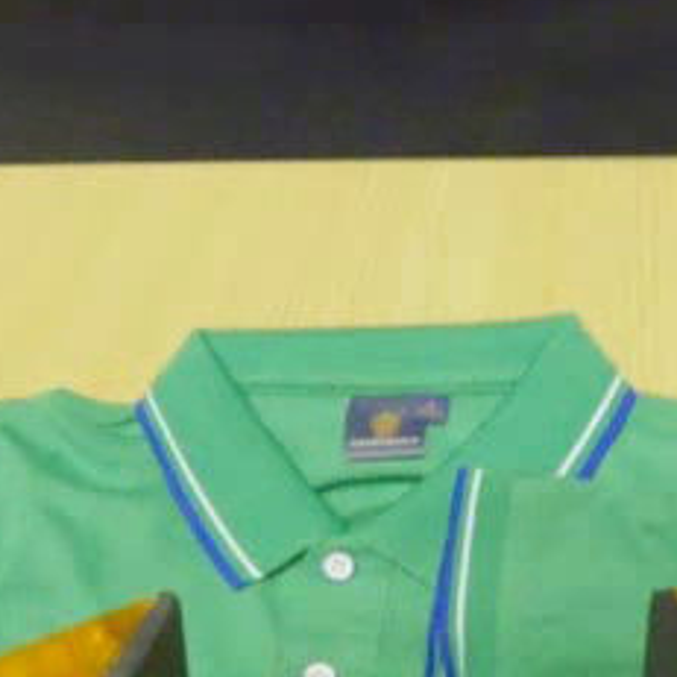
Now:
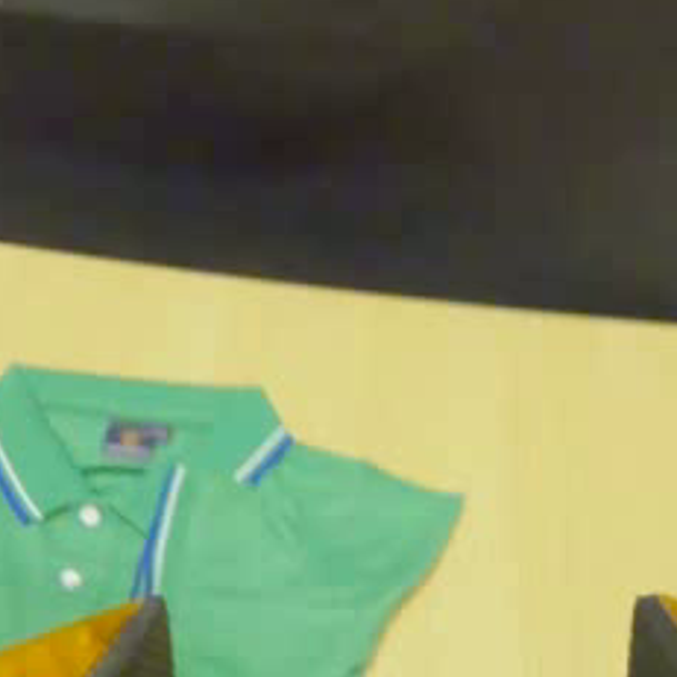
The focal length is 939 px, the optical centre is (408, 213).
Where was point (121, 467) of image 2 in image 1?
[380, 474]
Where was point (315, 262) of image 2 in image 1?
[605, 132]
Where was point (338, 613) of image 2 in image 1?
out of view
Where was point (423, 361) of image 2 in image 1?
out of view
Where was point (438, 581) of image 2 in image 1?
out of view
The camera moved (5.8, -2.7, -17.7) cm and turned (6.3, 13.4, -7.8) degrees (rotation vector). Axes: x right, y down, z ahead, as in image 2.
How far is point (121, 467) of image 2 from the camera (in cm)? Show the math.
In image 1: (380, 474)
Lens distortion: too large to triangulate
Depth: about 45.6 cm
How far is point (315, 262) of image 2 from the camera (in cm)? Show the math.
In image 1: (605, 132)
Lens distortion: too large to triangulate
Depth: about 67.0 cm
